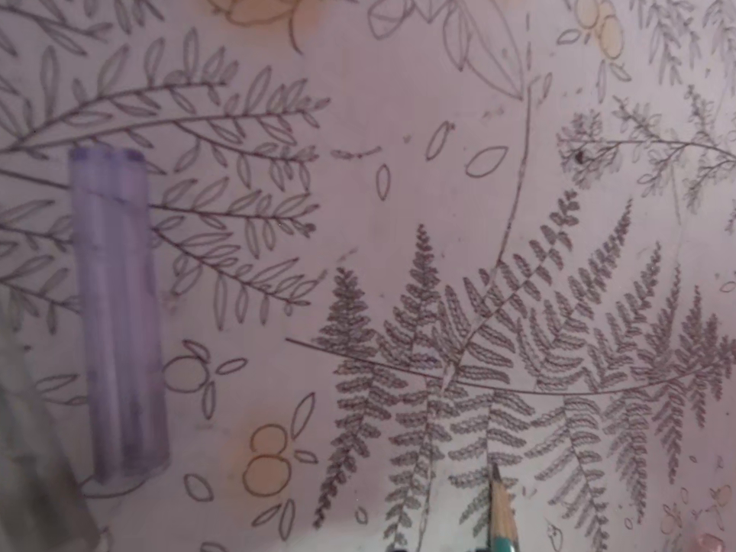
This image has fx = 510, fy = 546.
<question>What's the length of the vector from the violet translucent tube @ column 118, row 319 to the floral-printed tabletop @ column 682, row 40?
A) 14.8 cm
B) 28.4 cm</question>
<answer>A) 14.8 cm</answer>
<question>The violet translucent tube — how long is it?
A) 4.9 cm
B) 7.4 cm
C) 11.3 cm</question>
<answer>A) 4.9 cm</answer>
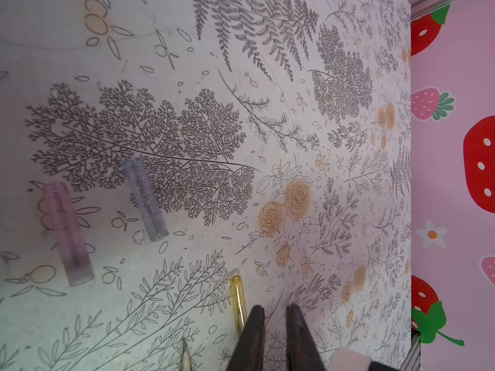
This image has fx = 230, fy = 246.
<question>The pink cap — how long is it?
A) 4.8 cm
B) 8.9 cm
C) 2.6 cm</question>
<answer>A) 4.8 cm</answer>
